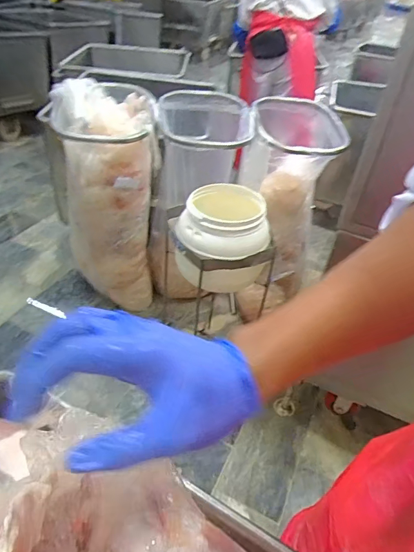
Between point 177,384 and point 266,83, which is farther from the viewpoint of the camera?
point 266,83

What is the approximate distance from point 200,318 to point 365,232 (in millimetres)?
993

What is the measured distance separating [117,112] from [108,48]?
1528 millimetres

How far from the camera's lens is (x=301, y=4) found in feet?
6.495

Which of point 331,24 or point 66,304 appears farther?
point 331,24

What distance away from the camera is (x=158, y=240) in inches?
68.11

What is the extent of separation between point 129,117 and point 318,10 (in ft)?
4.828

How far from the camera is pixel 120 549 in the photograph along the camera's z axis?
270 millimetres

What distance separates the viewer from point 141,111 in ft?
4.202

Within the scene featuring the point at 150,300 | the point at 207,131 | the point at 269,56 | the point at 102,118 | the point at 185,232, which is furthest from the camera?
the point at 269,56

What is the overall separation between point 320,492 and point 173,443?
117.7cm

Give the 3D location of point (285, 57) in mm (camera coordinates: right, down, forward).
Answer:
(402, -1120, 2027)

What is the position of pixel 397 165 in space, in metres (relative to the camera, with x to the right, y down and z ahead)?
(0.388, -0.225, 0.804)

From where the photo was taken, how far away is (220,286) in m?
1.124

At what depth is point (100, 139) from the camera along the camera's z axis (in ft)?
3.661

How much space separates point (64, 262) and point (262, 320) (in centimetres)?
163.7

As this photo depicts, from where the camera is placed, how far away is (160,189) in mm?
1562

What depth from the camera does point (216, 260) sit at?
103.8cm

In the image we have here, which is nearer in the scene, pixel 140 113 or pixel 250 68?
pixel 140 113

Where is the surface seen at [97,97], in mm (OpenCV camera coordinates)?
(-354, -580, 1281)

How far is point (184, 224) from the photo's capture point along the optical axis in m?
1.072

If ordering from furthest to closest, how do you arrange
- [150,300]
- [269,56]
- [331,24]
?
[331,24], [269,56], [150,300]

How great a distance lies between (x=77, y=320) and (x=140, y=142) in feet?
3.348
